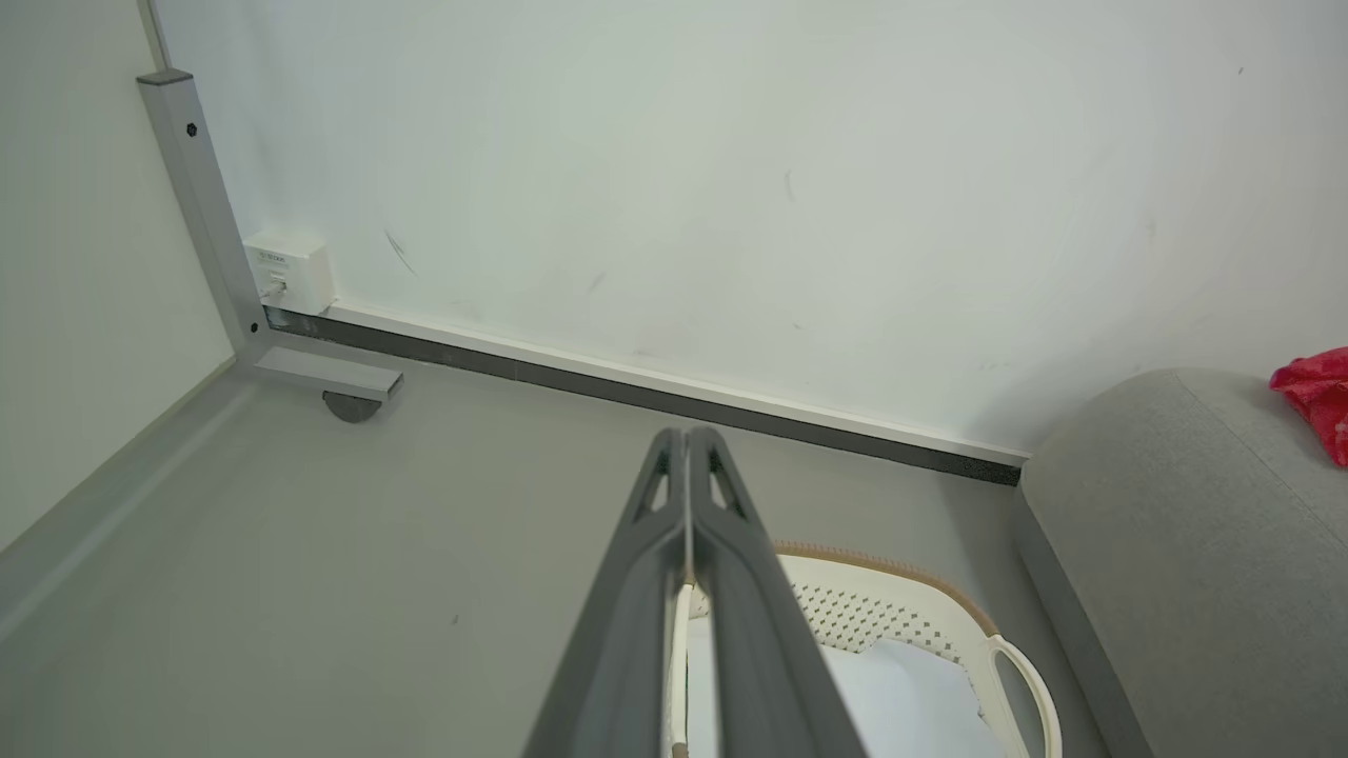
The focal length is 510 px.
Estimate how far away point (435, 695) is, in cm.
45.8
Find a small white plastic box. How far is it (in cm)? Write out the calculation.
Location: (290, 271)
Opposite edges: (281, 230), (300, 313)
Size in pixels = √((300 − 281)² + (313 − 230)²) = 85 px
True size ≈ 11.1 cm
Distance from the camera = focal length × true size ÷ size in pixels = 510 × 11.1 ÷ 85 = 66.6 cm
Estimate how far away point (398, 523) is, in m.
0.58
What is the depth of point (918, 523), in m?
0.75
